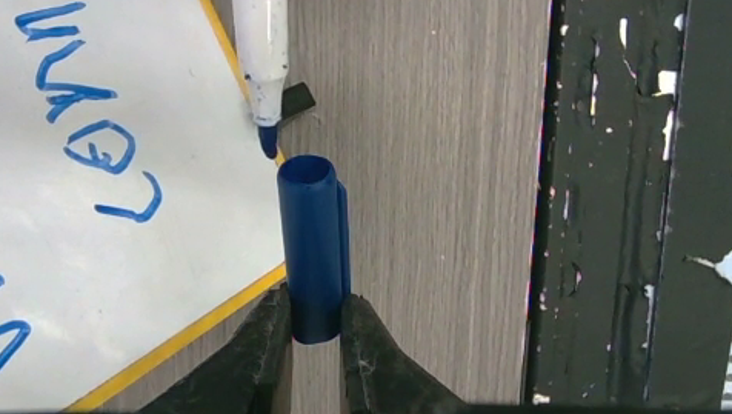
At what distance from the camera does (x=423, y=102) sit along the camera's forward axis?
345 mm

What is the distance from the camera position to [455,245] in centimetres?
35.5

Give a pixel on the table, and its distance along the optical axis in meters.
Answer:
(425, 85), 0.344 meters

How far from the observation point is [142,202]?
0.263 meters

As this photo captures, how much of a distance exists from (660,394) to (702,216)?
98 millimetres

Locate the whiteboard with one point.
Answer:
(177,85)

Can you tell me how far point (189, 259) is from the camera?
27.3 centimetres

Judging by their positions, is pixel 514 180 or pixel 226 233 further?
pixel 514 180

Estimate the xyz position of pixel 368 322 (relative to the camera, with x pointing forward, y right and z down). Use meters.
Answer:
(0.118, 0.000, 0.021)

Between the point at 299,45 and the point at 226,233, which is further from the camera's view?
the point at 299,45

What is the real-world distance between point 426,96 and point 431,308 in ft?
0.368

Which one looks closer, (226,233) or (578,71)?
(226,233)

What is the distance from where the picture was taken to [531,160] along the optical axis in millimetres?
350

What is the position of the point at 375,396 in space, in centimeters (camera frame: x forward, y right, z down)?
(8.5, 0.1, 2.4)

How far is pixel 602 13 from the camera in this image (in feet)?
1.119

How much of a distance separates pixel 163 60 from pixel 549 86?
0.191m

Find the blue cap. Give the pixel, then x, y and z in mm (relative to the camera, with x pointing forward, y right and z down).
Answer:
[312, 247], at (127, -10, 8)

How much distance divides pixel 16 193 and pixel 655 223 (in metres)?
0.302

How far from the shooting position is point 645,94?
13.64 inches

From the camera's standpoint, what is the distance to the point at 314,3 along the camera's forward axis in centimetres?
33.7
